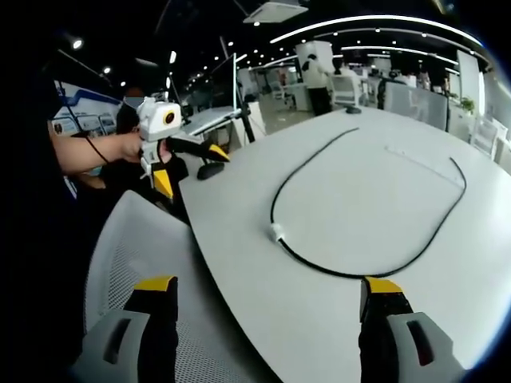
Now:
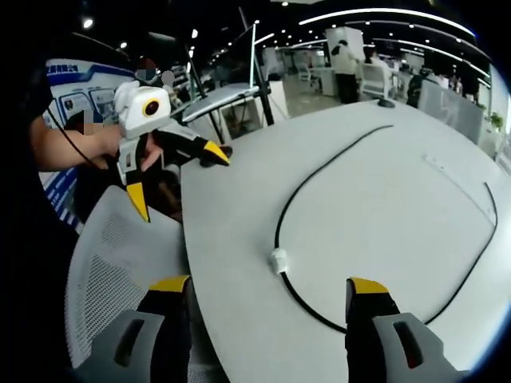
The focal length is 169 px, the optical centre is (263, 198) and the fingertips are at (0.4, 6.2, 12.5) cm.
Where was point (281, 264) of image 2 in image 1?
[278, 233]
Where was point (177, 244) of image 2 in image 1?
[188, 241]
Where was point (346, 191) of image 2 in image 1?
[321, 180]
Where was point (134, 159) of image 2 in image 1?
[156, 155]
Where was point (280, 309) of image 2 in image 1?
[283, 265]
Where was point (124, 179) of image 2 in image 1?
[150, 169]
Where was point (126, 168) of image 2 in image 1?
[151, 161]
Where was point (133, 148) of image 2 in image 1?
[154, 148]
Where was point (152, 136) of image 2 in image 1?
[165, 142]
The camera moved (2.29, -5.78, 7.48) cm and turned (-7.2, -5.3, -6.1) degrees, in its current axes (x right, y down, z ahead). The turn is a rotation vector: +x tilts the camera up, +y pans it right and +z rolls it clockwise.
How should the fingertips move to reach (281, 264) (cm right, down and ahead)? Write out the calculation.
In image 1: (278, 233)
Lens distortion: too large to triangulate
Estimated depth ≈ 19.8 cm
Right of the camera ≈ 2.2 cm
Down from the camera ≈ 8.3 cm
Offset = (right, down, depth) − fingertips = (2.2, 8.3, 19.8) − (0.4, 6.2, 12.5) = (1.8, 2.1, 7.3) cm
If I closed now, would that point be between the fingertips? no
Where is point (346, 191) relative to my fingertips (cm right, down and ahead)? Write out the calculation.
In image 1: (321, 180)
Lens distortion: small
Without the rotation = (321, 180) rotated by (7.2, 5.3, 6.1) degrees = (343, 165)
Shift in y = 165 − 191 = -26 px
Pixels from centre = 165 − 198 = -33 px
Depth = (focal length × move down − pixels from centre × move ahead) / shift = (169 × (-5.78) − (-33) × 7.48) / (-26) = (-976.82 − (-246.84)) / (-26) = -729.98 / (-26) = 28.1 cm
Right of the camera ≈ 15.0 cm
Down from the camera ≈ -1.3 cm
Offset = (right, down, depth) − fingertips = (15.0, -1.3, 28.1) − (0.4, 6.2, 12.5) = (14.6, -7.5, 15.6) cm
If I closed now, would that point be between the fingertips? no
